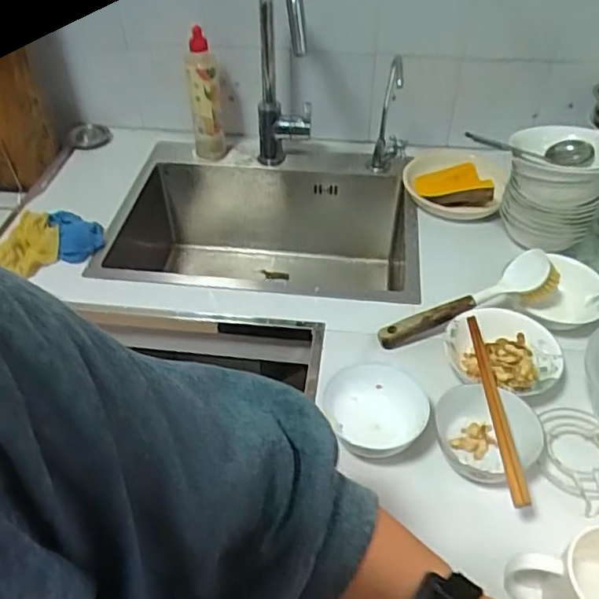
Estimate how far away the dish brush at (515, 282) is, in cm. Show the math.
Opposite edges: (385, 349), (554, 265)
Actual size parallel to the image plane ~ 24.5 cm
Size in the image = sqrt((554 - 385)**2 + (349 - 265)**2) = 189 px
Focal length ~ 600 px
Distance from the camera = focal length * actual size / size in the image = 600 * 24.5 / 189 = 77.8 cm
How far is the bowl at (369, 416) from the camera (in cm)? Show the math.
Opposite edges: (321, 406), (430, 406)
Actual size parallel to the image plane ~ 12.2 cm
Size in the image = 430 - 321 = 109 px
Distance from the camera = focal length * actual size / size in the image = 600 * 12.2 / 109 = 67.2 cm
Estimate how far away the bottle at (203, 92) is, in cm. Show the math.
Opposite edges: (196, 23), (212, 161)
Actual size parallel to the image plane ~ 23.2 cm
Size in the image = sqrt((212 - 196)**2 + (161 - 23)**2) = 139 px
Distance from the camera = focal length * actual size / size in the image = 600 * 23.2 / 139 = 100.1 cm
